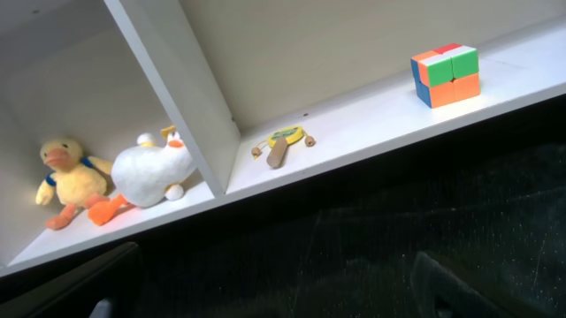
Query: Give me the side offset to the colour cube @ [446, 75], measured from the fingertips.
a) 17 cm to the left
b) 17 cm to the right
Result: b)
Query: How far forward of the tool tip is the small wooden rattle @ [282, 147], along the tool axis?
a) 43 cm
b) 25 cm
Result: b)
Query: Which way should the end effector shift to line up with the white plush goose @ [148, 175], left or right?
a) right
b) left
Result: b)
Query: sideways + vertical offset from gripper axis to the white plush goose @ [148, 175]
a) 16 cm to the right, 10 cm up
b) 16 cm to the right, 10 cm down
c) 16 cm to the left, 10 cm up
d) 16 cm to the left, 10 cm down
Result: d)
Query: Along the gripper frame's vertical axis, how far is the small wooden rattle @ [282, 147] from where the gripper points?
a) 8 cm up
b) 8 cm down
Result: b)
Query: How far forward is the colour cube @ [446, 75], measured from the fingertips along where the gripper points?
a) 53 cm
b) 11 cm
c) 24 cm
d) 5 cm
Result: c)
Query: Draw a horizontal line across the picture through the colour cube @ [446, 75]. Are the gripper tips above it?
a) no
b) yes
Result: a)
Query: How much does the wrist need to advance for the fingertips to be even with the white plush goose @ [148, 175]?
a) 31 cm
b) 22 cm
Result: b)
